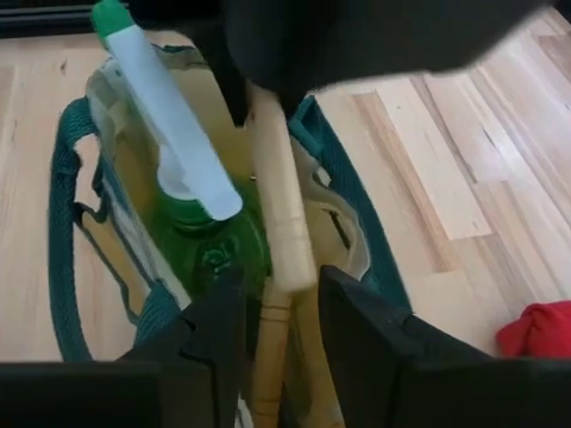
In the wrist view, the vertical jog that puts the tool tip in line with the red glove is 9.5 centimeters down.
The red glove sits 24.0 centimeters from the camera.
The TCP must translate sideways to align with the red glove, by 19.2 centimeters to the right.
